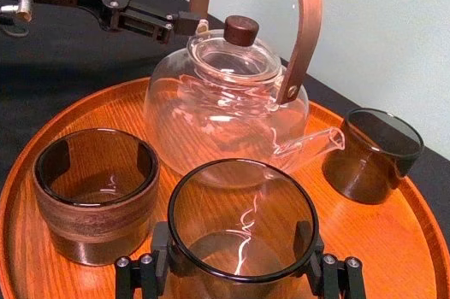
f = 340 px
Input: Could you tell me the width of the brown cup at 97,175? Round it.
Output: Around 6 centimeters, I'd say.
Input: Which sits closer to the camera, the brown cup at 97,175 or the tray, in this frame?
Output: It looks like the tray is nearer.
